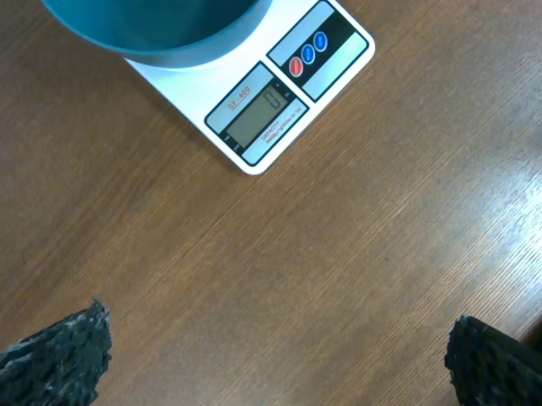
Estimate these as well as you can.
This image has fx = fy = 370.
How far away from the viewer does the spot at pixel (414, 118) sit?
Depth: 12.1 in.
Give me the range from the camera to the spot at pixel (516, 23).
Maybe 12.1 in.
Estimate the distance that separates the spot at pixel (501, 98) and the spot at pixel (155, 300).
That's roughly 13.4 in.
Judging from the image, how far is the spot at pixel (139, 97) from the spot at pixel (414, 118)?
Close to 9.4 in.
